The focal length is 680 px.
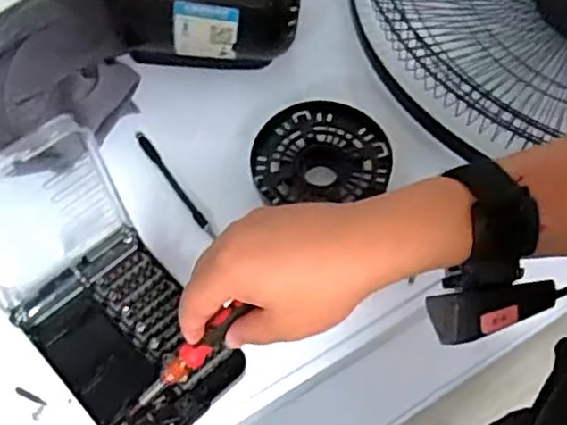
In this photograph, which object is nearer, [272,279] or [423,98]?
[272,279]

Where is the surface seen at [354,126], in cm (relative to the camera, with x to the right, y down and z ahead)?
(6.0, -7.3, 57.6)

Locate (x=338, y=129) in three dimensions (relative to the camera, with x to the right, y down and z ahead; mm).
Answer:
(47, -71, 577)

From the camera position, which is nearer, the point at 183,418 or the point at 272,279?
the point at 272,279

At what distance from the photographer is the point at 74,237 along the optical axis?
0.524 meters

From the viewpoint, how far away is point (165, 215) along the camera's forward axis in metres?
0.562

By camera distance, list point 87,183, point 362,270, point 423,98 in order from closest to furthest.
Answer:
point 362,270 → point 87,183 → point 423,98

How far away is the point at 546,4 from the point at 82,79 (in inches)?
17.29

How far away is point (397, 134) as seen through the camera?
24.82 inches

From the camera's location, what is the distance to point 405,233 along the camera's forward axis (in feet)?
1.160

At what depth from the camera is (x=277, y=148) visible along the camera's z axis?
56.9 cm

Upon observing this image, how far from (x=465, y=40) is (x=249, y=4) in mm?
199

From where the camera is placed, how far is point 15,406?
48.7 cm

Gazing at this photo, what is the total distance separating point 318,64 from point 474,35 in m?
0.147

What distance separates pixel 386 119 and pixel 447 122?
0.234 ft

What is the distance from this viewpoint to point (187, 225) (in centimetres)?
55.6

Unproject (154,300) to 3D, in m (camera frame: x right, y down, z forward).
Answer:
(-0.098, 0.067, 0.509)

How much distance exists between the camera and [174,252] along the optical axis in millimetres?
553

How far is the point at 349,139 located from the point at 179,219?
0.514 feet

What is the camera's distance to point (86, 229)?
52.5cm

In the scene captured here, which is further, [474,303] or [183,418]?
[183,418]

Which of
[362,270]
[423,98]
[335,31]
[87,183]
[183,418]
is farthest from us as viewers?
[335,31]

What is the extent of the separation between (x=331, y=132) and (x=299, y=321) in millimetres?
249
